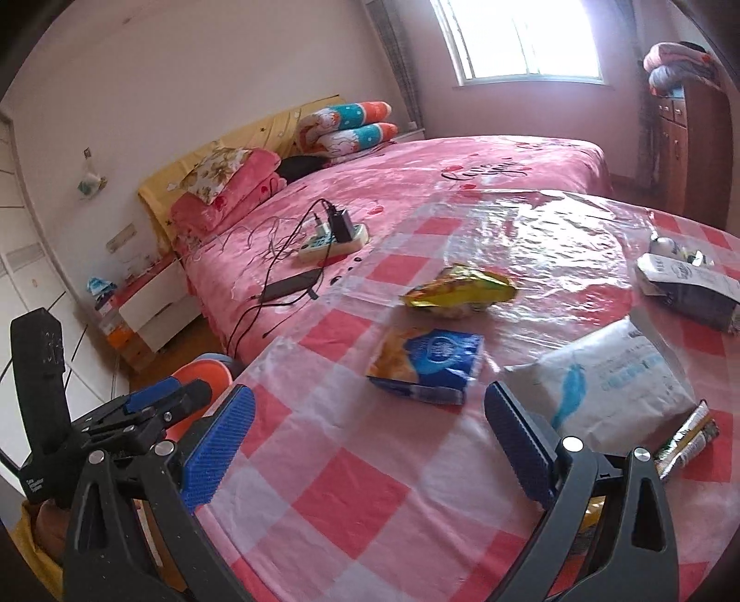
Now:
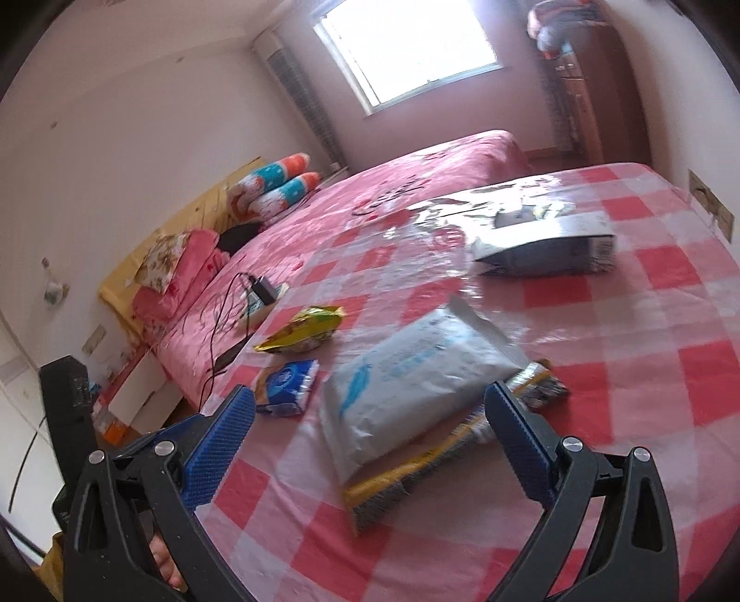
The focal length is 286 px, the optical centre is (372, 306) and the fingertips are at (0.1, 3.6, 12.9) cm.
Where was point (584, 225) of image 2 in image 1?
[731, 288]
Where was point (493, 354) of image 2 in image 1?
[679, 384]
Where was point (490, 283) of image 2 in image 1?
[655, 308]
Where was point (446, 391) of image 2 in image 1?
[657, 413]
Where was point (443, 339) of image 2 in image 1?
[646, 356]
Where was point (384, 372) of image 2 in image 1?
[602, 378]
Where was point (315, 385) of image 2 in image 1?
[482, 371]
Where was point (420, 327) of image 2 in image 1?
[621, 335]
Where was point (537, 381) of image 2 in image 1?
[707, 420]
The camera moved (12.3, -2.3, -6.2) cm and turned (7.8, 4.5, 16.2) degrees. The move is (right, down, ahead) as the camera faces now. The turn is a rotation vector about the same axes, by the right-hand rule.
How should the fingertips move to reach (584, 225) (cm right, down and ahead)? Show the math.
In image 1: (731, 288)
Lens distortion: too large to triangulate
Depth ≈ 17.9 cm
Right of the camera ≈ 17.3 cm
Down from the camera ≈ -6.6 cm
Offset = (right, down, depth) - fingertips = (17.3, -6.6, 17.9) - (0.1, 3.6, 12.9) = (17.2, -10.2, 5.0) cm
Would closing now pinch that exact spot? no
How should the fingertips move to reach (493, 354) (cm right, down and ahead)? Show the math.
In image 1: (679, 384)
Lens distortion: too large to triangulate
Depth ≈ 16.8 cm
Right of the camera ≈ 7.7 cm
Down from the camera ≈ 3.0 cm
Offset = (right, down, depth) - fingertips = (7.7, 3.0, 16.8) - (0.1, 3.6, 12.9) = (7.6, -0.6, 3.9) cm
Would closing now pinch that exact spot? no
